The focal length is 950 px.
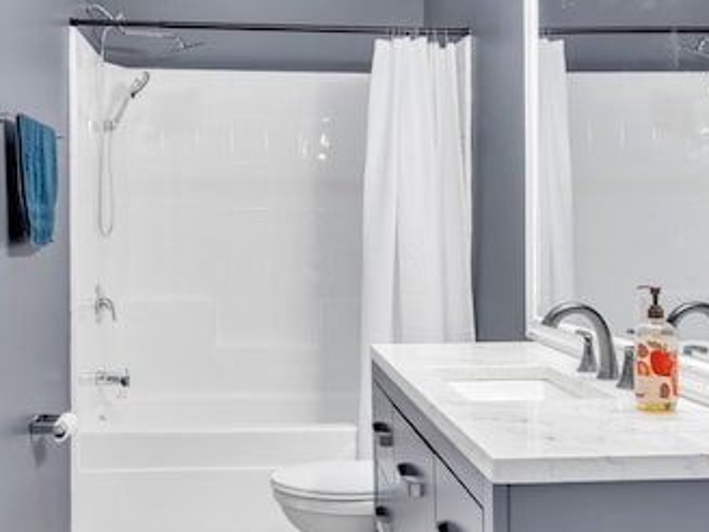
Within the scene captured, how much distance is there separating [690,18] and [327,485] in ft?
5.31

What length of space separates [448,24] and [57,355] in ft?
6.00

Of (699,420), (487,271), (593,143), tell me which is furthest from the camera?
(487,271)

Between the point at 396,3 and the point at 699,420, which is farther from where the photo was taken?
the point at 396,3

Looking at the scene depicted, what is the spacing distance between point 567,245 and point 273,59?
203cm

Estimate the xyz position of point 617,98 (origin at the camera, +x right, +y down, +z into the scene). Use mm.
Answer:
(573, -367, 2083)

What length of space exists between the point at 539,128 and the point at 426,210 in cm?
74

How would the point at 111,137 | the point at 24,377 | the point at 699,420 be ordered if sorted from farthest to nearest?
the point at 111,137 → the point at 24,377 → the point at 699,420

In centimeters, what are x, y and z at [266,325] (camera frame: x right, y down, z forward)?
(-38, 25, 406)

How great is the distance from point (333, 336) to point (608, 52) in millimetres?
2203

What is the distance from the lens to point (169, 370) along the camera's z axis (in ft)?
13.2

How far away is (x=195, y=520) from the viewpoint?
3.29 m

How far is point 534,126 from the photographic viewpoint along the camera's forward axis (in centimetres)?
254

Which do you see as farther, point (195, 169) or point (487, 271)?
point (195, 169)

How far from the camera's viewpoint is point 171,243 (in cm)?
400

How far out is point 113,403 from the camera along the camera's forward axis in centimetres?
378

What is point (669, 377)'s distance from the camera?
5.26 feet

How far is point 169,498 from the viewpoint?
3.28 metres

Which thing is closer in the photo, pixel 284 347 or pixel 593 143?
pixel 593 143

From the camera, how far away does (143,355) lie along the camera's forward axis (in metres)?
4.00

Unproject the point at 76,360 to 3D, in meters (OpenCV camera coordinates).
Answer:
(-0.97, 0.33, 3.31)

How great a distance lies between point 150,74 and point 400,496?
97.9 inches

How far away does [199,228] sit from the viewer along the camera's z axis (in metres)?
4.01
